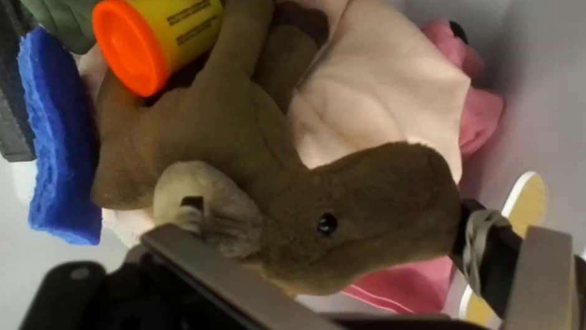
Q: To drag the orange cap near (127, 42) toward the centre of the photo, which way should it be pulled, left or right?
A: right
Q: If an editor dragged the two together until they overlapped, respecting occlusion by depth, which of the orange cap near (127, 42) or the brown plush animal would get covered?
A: the orange cap
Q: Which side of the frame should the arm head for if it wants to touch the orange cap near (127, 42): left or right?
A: left
